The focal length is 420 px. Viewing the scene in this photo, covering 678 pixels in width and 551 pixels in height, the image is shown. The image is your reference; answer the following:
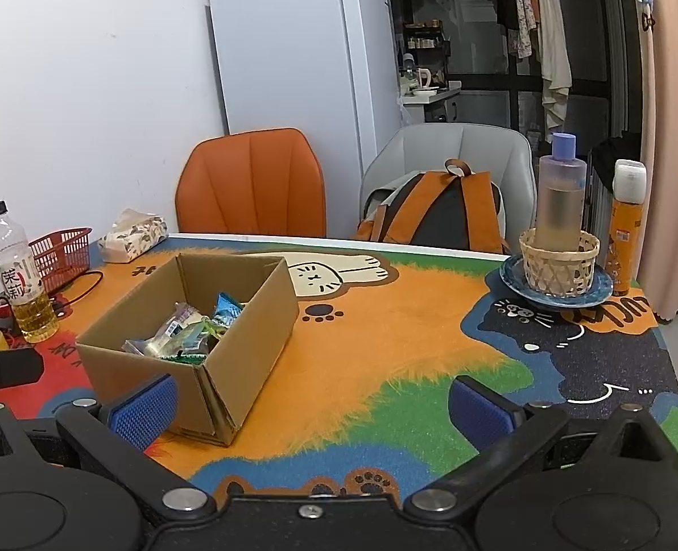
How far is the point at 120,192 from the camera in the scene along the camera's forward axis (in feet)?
3.495

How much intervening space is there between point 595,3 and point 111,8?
3.267 meters

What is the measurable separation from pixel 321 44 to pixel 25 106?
87.6 cm

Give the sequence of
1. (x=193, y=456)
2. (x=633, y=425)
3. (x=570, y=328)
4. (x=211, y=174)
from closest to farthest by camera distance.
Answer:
(x=633, y=425), (x=193, y=456), (x=570, y=328), (x=211, y=174)

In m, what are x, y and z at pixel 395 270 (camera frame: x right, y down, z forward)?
(0.087, -0.008, 0.658)

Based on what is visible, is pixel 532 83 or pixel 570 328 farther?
pixel 532 83

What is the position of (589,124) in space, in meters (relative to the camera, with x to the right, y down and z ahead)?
(1.988, -1.175, 2.765)

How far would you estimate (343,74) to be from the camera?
1.213 meters

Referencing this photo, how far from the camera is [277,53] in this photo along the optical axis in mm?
1240

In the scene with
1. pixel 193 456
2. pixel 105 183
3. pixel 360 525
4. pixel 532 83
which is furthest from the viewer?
pixel 532 83

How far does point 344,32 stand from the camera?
1148 millimetres

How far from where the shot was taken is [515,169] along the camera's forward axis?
907 mm

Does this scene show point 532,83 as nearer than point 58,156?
No

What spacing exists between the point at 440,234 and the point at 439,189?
13.1cm

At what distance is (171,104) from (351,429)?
47.22 inches

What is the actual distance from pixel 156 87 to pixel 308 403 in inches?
44.60

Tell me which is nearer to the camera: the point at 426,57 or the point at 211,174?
the point at 211,174

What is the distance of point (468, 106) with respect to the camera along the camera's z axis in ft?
10.127

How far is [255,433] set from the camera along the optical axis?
37.5 centimetres

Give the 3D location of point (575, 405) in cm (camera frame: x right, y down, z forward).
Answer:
(23.5, 12.6, 35.7)

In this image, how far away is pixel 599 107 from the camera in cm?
267.8

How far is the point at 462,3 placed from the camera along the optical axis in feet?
9.459

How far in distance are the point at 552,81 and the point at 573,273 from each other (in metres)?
2.272
